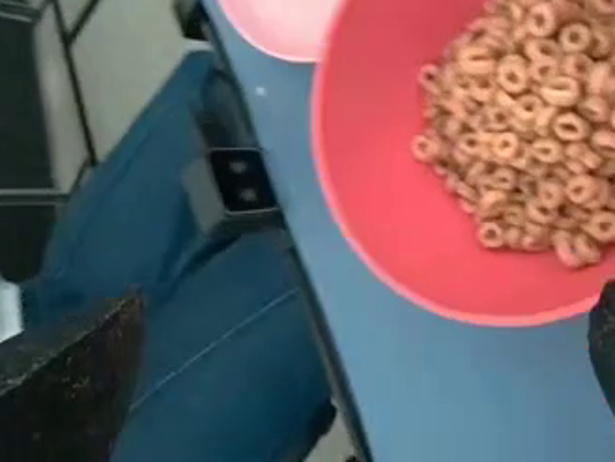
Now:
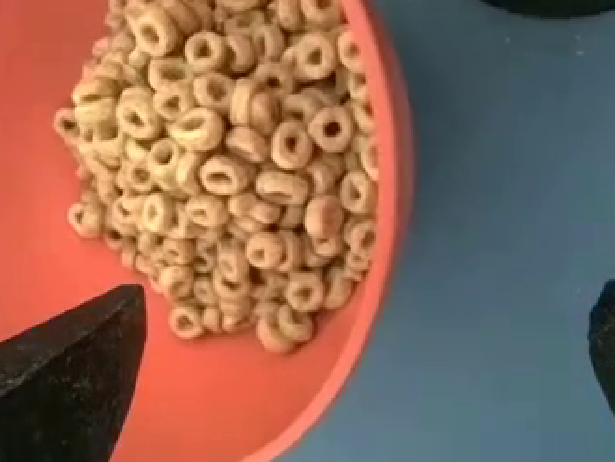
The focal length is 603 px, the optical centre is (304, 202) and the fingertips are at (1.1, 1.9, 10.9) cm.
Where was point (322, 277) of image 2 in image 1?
out of view
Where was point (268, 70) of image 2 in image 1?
out of view
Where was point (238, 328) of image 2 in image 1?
[532, 247]
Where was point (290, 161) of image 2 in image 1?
out of view
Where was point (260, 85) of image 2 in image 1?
out of view
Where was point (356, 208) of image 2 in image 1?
out of view
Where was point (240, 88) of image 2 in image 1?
[598, 68]
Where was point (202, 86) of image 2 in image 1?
[572, 62]
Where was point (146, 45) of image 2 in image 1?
[533, 27]
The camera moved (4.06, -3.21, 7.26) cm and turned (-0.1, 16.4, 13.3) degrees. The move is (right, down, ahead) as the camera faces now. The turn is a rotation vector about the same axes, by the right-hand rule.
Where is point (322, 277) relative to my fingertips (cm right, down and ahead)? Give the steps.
In image 1: out of view, so can't triangulate
Estimated depth ≈ 15.5 cm
Right of the camera = (x - centre x) · depth / focal length = (322 - 304) · 15.5 / 603 = 0.5 cm
Down from the camera = (y - centre y) · depth / focal length = (277 - 202) · 15.5 / 603 = 1.9 cm
Offset = (right, down, depth) - fingertips = (0.5, 1.9, 15.5) - (1.1, 1.9, 10.9) = (-0.6, 0.0, 4.6) cm
If I closed now, would that point be between the fingertips? no
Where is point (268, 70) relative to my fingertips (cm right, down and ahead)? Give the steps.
In image 1: out of view, so can't triangulate
Estimated depth ≈ 14.5 cm
Right of the camera = (x - centre x) · depth / focal length = (268 - 304) · 14.5 / 603 = -0.9 cm
Down from the camera = (y - centre y) · depth / focal length = (70 - 202) · 14.5 / 603 = -3.2 cm
Offset = (right, down, depth) - fingertips = (-0.9, -3.2, 14.5) - (1.1, 1.9, 10.9) = (-2.0, -5.1, 3.6) cm
If I closed now, would that point be between the fingertips? no
